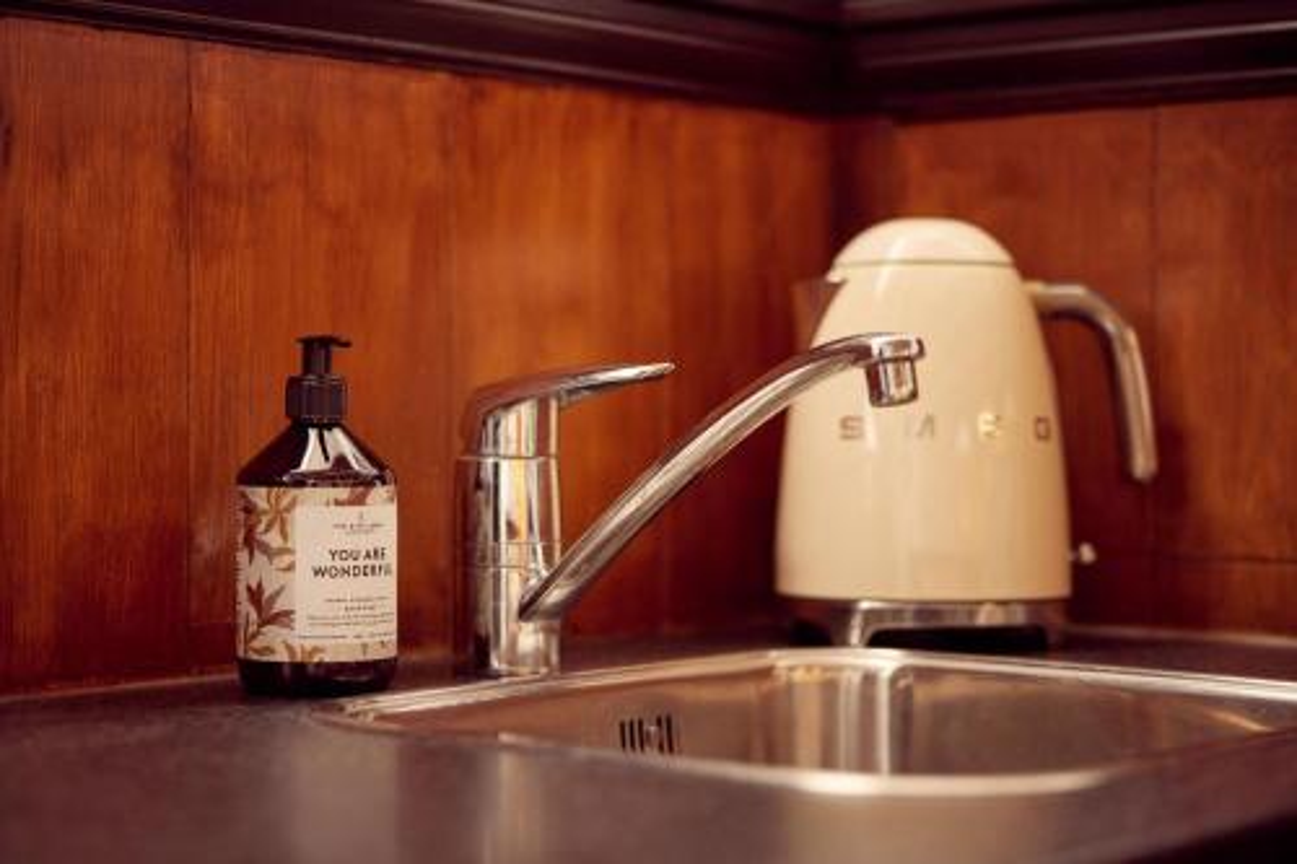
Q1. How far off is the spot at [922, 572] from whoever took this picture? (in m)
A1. Roughly 1.835 m from the viewpoint.

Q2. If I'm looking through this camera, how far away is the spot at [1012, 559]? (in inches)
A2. 72.8 in or so.

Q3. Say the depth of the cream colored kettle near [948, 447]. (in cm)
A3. It's roughly 183.8 cm from the lens.

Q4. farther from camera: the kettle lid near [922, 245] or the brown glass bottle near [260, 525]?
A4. The kettle lid is the farther one.

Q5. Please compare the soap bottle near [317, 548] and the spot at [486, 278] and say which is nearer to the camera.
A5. The soap bottle near [317, 548] is the nearer one.

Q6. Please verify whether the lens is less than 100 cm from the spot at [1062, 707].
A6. no

